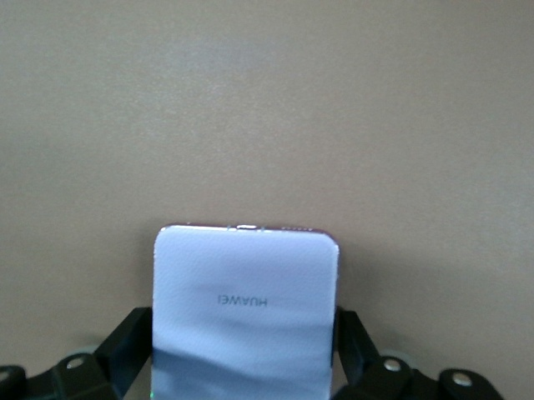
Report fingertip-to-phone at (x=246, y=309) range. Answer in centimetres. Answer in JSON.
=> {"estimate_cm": 3.7}
